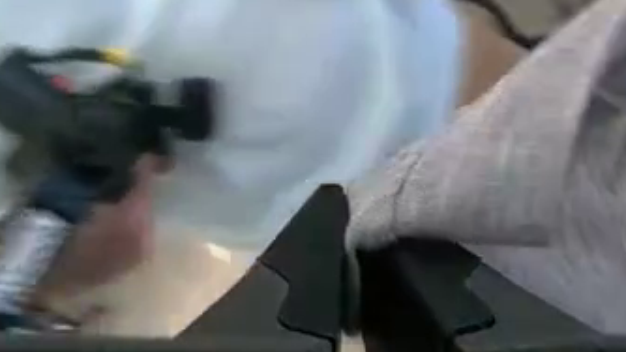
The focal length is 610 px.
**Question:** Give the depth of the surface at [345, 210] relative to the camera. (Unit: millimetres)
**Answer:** Approximately 94 millimetres

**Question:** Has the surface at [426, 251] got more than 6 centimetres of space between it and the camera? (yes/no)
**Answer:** Yes

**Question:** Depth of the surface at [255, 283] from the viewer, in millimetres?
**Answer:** Approximately 70 millimetres

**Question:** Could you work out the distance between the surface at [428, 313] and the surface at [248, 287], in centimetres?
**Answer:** Approximately 2.0 centimetres

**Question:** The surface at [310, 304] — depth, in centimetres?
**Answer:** Approximately 6.6 centimetres

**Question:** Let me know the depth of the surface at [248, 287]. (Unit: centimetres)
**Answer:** Approximately 6.9 centimetres

